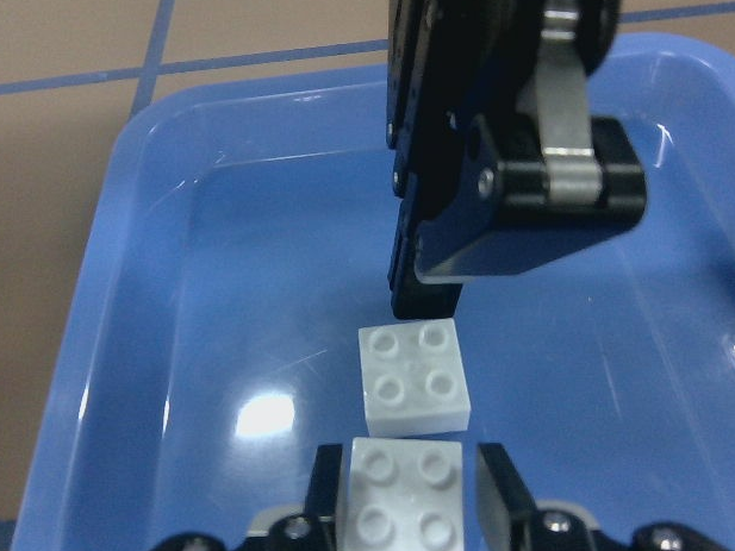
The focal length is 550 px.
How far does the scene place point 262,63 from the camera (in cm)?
30.7

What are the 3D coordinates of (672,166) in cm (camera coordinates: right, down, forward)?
(13.1, -4.7, 23.8)

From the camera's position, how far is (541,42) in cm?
9.7

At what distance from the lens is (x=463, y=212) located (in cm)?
10.7

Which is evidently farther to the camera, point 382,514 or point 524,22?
point 382,514

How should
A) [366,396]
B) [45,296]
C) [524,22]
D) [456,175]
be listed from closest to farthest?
[524,22] < [456,175] < [366,396] < [45,296]

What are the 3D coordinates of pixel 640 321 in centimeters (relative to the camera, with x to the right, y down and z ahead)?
(9.8, 1.7, 19.9)

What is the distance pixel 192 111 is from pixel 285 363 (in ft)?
0.397

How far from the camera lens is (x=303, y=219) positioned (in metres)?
0.239

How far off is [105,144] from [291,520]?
0.771 ft

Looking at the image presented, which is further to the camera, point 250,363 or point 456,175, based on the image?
point 250,363

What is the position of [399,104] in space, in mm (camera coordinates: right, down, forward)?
(8, -45, 145)

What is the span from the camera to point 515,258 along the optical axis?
115 mm

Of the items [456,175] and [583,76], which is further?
[456,175]

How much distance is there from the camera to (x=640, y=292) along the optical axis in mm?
205

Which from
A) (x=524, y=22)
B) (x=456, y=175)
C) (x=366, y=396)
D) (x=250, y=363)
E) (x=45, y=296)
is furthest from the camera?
(x=45, y=296)

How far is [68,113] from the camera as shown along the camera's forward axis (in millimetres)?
297

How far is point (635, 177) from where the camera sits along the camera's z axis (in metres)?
0.091

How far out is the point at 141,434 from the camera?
185 millimetres

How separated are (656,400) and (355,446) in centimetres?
10.2

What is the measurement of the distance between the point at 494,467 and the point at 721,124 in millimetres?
176

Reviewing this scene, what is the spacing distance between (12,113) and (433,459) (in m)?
0.293

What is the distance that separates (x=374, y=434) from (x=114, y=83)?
9.90 inches
